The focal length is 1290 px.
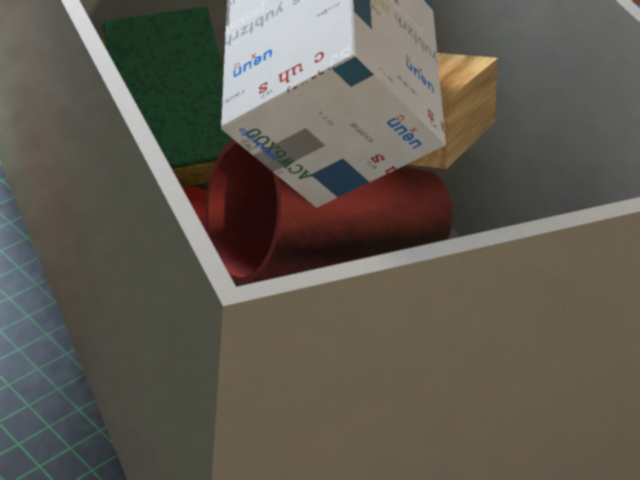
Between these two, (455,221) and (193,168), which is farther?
(455,221)

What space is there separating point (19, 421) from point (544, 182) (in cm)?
30.9

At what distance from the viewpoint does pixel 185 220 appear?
466 mm

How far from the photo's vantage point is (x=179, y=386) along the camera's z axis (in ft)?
1.681

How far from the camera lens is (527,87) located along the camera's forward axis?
70.8 cm

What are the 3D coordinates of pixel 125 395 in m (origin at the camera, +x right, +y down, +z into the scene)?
(-0.092, 0.074, 0.613)

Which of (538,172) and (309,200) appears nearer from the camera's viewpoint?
(309,200)

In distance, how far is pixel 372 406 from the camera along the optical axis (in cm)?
50.7

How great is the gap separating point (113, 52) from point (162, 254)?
264 mm

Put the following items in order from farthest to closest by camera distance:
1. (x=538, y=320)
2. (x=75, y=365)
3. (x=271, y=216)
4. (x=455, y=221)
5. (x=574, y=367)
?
1. (x=455, y=221)
2. (x=75, y=365)
3. (x=271, y=216)
4. (x=574, y=367)
5. (x=538, y=320)

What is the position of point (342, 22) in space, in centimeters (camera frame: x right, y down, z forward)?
(0.9, -8.8, 52.5)

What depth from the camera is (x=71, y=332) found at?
28.11 inches

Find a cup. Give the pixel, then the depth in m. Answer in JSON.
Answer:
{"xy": [311, 229], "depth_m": 0.584}

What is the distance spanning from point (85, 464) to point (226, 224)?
0.472 feet

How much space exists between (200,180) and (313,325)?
29.6 cm

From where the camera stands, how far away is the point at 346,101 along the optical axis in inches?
20.86

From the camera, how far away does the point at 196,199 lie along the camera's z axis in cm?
71.9

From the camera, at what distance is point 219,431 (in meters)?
0.477
